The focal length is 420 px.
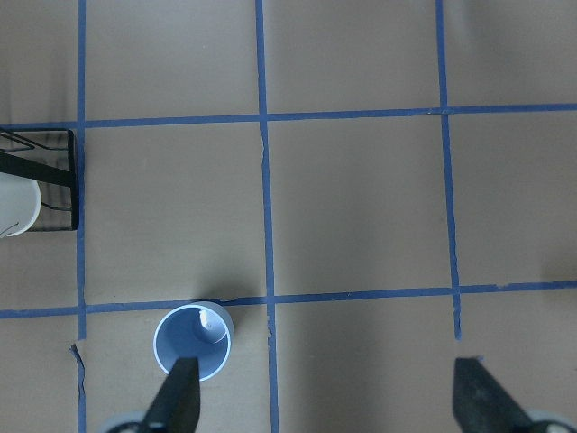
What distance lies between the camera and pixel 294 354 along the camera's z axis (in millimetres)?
532

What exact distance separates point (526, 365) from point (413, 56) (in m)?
0.433

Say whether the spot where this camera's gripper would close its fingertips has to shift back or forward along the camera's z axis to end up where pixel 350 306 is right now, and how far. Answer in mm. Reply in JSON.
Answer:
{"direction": "forward", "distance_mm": 378}

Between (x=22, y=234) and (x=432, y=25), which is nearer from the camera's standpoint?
(x=22, y=234)

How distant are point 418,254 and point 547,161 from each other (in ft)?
0.713

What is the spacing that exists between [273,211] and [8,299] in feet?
1.164

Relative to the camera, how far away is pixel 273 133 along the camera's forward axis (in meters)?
0.554

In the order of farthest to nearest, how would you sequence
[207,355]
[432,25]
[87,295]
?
[432,25]
[87,295]
[207,355]

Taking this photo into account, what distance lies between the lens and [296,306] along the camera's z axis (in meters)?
0.537

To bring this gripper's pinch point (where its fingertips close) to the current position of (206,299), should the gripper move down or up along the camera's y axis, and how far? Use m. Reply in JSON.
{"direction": "down", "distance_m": 0.047}

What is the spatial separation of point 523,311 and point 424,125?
10.83 inches

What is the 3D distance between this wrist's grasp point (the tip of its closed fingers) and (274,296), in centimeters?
38.1

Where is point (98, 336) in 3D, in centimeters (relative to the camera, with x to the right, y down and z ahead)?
(-24.3, 15.0, 52.8)

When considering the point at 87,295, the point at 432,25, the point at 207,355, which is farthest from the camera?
the point at 432,25

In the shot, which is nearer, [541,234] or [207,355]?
[207,355]

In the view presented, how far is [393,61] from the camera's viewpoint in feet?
1.854

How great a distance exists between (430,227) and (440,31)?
270 mm

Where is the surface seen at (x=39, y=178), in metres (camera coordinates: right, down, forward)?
(-0.277, -0.044, 0.460)

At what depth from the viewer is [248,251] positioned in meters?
0.541

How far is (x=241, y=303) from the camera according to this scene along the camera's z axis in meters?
0.536

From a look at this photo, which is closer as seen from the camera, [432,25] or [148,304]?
[148,304]

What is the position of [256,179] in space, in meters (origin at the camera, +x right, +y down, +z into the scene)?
(-0.045, -0.050, 0.548)

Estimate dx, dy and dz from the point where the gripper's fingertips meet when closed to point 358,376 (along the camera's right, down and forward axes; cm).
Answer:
(7.3, 14.4, 37.1)

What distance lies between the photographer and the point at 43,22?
21.95 inches

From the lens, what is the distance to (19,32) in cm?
55.6

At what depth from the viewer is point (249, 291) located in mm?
537

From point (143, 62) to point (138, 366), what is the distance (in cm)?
39.5
